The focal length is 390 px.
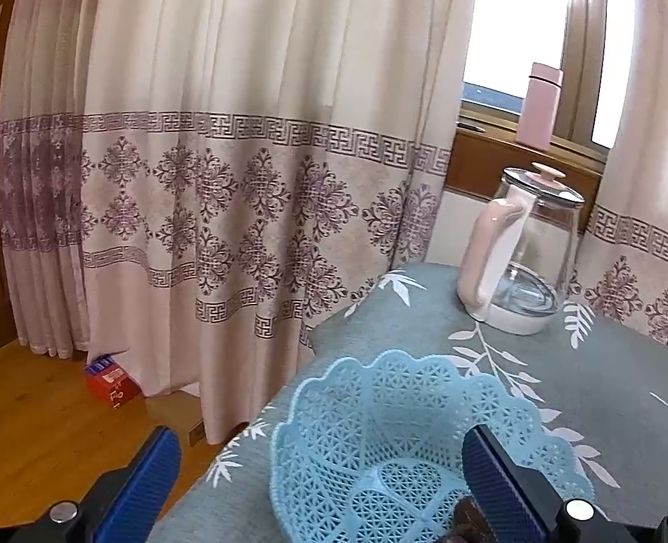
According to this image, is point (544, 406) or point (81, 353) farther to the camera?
point (81, 353)

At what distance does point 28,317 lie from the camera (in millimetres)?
1130

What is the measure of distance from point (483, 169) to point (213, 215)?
515 millimetres

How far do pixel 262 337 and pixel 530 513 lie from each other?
2.604ft

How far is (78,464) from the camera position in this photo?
2.792ft

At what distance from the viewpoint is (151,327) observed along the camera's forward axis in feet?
3.427

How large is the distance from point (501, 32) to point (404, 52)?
12.24 inches

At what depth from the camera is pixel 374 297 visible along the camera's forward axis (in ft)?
1.521

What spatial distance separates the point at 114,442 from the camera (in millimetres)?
963

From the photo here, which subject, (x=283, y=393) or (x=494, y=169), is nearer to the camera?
(x=283, y=393)

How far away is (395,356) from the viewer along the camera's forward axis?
0.897ft

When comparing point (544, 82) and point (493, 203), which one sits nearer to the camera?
point (493, 203)

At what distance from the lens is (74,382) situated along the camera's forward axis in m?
1.138

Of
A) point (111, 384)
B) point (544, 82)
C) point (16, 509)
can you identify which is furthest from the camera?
point (111, 384)

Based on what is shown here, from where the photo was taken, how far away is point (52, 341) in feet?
3.886

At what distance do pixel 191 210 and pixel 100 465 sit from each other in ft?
2.519

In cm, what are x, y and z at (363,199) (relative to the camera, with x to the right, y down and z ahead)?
(5.2, -12.6, 67.4)

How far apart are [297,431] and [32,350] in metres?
1.534

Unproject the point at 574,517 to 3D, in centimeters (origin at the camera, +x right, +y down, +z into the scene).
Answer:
(5.2, 4.9, 5.9)

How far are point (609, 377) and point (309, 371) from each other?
37.4cm

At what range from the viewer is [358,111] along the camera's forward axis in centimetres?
63.0

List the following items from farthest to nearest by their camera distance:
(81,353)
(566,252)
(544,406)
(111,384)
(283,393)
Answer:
(81,353) → (111,384) → (566,252) → (544,406) → (283,393)

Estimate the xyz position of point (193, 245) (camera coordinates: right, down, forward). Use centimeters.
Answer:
(-35.3, -7.2, 95.0)
